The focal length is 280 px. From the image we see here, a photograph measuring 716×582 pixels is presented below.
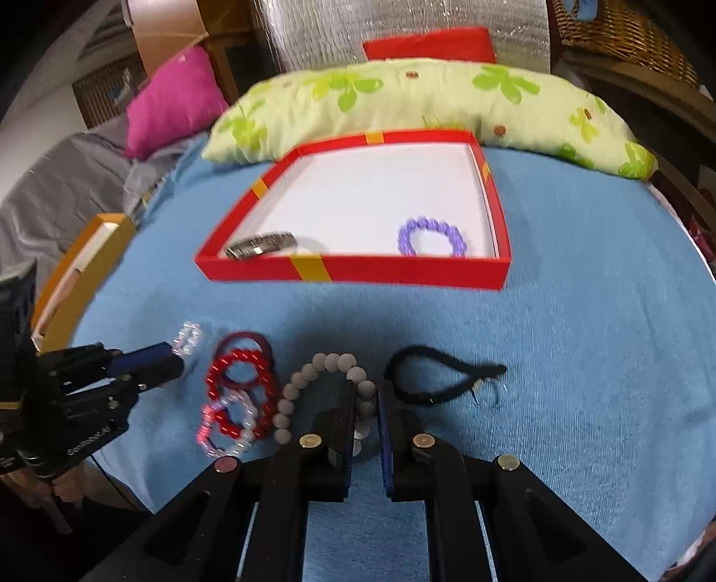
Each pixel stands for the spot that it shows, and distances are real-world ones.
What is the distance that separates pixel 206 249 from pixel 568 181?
43.5cm

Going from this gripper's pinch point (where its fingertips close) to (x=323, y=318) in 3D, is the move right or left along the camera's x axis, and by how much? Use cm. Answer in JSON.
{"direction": "left", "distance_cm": 2.8}

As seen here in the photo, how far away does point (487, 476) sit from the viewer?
64 millimetres

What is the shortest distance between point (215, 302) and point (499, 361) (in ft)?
0.759

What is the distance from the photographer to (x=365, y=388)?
12.7 cm

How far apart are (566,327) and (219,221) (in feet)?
1.313

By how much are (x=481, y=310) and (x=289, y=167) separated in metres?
0.341

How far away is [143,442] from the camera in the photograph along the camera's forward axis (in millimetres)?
162

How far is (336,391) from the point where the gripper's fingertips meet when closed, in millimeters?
34

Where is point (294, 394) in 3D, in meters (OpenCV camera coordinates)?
(-0.040, 0.046, 0.153)

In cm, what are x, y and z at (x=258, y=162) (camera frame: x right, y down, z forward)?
(-20.4, -29.9, 44.9)

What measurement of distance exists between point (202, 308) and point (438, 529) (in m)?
0.251

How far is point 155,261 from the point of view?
0.315 metres

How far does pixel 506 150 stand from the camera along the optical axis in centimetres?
30.7

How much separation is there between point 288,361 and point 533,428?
0.155 meters

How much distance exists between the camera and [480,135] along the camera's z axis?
29.8 centimetres

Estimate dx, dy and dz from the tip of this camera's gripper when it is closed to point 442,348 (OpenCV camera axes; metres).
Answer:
(0.047, -0.017, 0.030)

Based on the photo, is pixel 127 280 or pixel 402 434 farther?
pixel 127 280

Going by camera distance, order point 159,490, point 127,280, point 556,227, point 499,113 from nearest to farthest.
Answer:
point 159,490 < point 556,227 < point 499,113 < point 127,280

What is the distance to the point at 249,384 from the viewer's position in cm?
16.8

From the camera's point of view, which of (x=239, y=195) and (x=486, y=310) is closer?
(x=486, y=310)

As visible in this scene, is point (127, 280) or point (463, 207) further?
point (127, 280)

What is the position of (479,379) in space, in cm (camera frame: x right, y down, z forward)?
(6.4, 3.5, 13.9)

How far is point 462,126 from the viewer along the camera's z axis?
0.961 ft

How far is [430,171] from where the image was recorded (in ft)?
0.913

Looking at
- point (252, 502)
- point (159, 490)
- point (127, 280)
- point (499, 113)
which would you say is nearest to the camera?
point (252, 502)

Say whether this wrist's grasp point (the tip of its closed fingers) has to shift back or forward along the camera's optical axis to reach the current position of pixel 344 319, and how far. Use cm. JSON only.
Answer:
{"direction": "forward", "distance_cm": 5.6}
